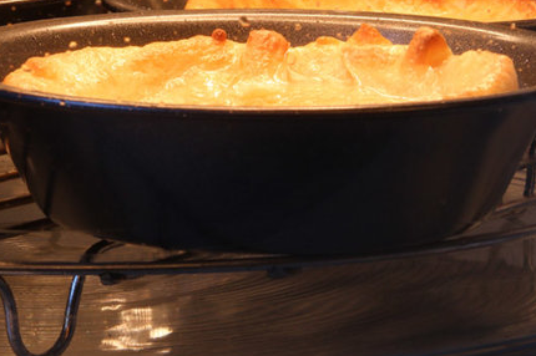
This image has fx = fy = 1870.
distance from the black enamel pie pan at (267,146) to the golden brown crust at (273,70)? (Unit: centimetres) 6.4 centimeters
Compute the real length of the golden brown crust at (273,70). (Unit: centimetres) 10.3 centimeters
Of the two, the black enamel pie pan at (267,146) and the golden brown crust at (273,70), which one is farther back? the golden brown crust
